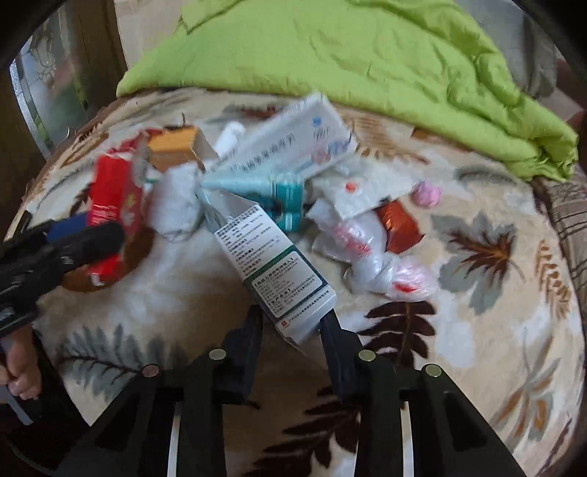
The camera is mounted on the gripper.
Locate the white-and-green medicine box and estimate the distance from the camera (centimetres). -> <275, 267>, 11.9 cm
